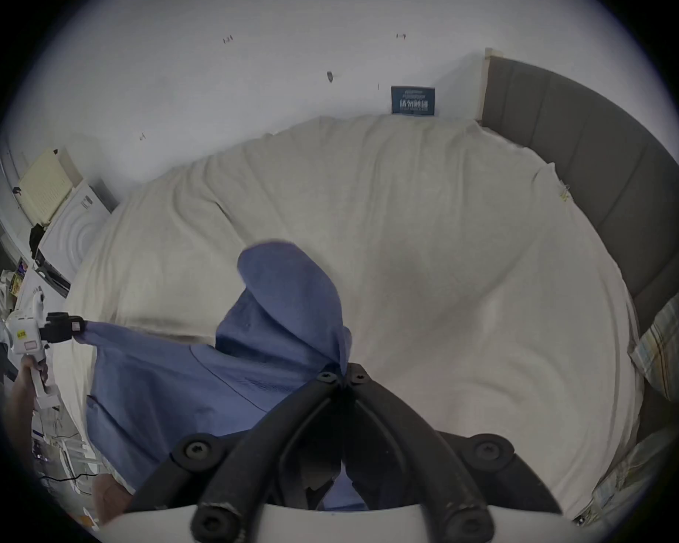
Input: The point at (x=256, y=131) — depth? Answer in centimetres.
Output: About 65.5 cm.
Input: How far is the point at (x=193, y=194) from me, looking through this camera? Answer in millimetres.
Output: About 389 mm.
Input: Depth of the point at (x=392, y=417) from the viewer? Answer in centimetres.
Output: About 6.0 cm.
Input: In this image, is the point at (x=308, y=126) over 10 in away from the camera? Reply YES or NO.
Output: YES.
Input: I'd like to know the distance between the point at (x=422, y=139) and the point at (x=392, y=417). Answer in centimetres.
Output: About 51.5 cm.
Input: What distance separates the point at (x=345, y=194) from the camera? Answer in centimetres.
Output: About 30.1 cm.
